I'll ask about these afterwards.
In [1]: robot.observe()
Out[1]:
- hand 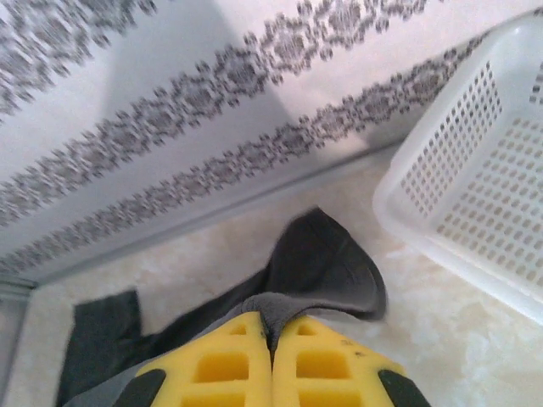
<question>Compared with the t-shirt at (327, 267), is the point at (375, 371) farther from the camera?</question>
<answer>no</answer>
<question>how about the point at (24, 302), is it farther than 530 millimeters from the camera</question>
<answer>yes</answer>
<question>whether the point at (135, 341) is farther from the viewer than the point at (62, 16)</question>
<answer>yes</answer>
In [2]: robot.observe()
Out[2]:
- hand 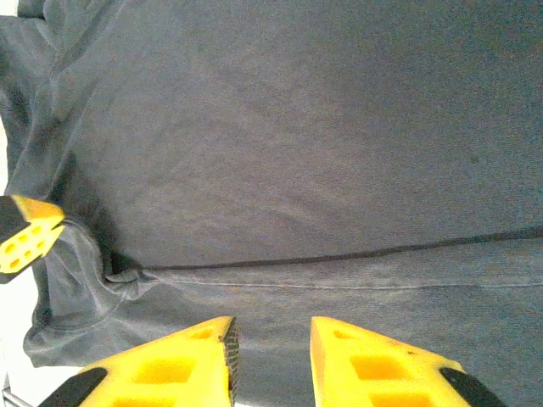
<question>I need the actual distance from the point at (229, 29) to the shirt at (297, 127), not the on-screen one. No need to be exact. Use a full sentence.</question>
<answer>The direct distance between the point at (229, 29) and the shirt at (297, 127) works out to 90 millimeters.</answer>
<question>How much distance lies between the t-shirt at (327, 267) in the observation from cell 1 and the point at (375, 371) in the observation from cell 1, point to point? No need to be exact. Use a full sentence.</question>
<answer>Taking depth into account, the t-shirt at (327, 267) in the observation from cell 1 and the point at (375, 371) in the observation from cell 1 are 380 millimeters apart.</answer>
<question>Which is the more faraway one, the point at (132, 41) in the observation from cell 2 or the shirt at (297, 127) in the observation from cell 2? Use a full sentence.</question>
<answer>Of the two, the point at (132, 41) in the observation from cell 2 and the shirt at (297, 127) in the observation from cell 2, the farther is the point at (132, 41) in the observation from cell 2.</answer>
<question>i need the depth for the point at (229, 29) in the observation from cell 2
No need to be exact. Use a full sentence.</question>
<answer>The point at (229, 29) in the observation from cell 2 sits 235 millimeters from the camera.</answer>
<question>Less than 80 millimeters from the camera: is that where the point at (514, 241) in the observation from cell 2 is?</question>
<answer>no</answer>
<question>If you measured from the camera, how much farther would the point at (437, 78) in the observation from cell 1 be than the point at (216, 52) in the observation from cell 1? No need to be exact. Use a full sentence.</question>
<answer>Depth-wise, the point at (437, 78) in the observation from cell 1 exceeds the point at (216, 52) in the observation from cell 1 by 56 millimeters.</answer>
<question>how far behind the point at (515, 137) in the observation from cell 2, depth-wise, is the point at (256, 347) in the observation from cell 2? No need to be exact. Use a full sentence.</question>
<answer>The camera's distance to the point at (256, 347) in the observation from cell 2 is greater than its distance to the point at (515, 137) in the observation from cell 2 by 105 millimeters.</answer>
